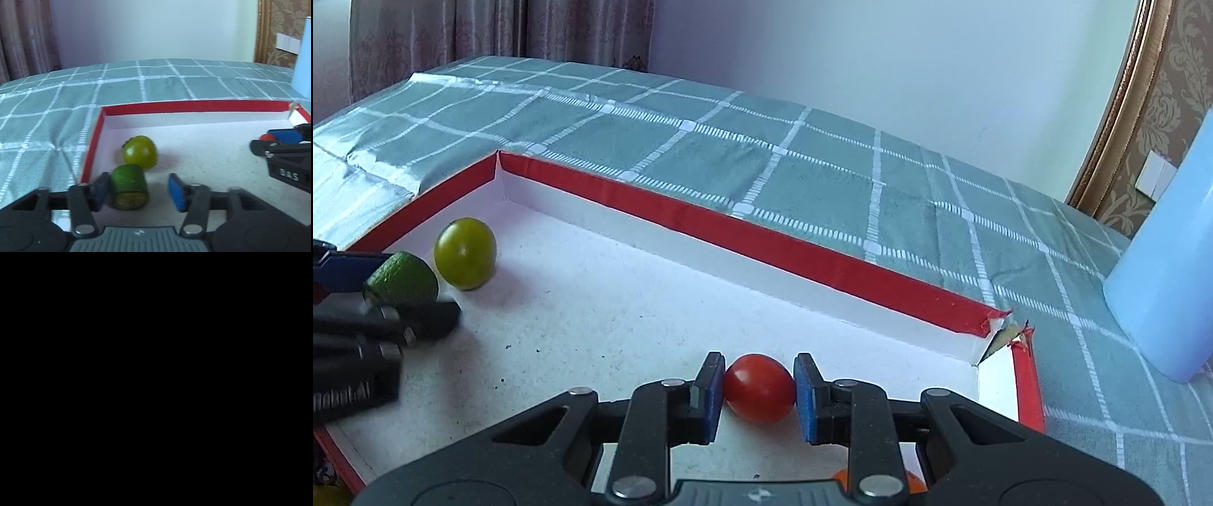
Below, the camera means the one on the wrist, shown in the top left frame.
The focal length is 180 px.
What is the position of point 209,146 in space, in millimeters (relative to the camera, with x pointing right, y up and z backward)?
(66, -24, -216)

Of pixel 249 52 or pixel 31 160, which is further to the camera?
pixel 249 52

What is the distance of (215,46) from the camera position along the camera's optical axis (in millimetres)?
953

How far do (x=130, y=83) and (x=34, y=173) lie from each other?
0.861ft

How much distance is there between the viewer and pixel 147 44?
3.281ft

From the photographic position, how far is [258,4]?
67.4 cm

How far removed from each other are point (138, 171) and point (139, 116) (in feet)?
0.346

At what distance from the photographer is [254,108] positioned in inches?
9.93

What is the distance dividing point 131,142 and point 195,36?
959 mm

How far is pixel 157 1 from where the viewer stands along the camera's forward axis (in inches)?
33.43

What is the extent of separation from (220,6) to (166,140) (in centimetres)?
96.4

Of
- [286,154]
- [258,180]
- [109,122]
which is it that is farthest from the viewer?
[109,122]

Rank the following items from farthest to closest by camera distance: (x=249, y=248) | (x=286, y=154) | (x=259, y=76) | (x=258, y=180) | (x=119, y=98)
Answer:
(x=259, y=76)
(x=119, y=98)
(x=258, y=180)
(x=286, y=154)
(x=249, y=248)

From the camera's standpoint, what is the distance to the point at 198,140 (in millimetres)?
222

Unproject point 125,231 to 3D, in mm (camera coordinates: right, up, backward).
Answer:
(-10, -38, -59)

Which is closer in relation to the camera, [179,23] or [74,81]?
[74,81]

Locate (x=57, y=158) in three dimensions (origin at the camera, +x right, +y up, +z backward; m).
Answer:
(-0.117, -0.038, -0.197)

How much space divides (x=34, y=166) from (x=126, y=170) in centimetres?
12.7

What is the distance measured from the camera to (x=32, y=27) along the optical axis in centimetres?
79.1

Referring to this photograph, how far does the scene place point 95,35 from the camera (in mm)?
987

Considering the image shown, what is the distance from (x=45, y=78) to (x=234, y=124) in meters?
0.489

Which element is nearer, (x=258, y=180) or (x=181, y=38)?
(x=258, y=180)

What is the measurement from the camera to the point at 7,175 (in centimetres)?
16.4
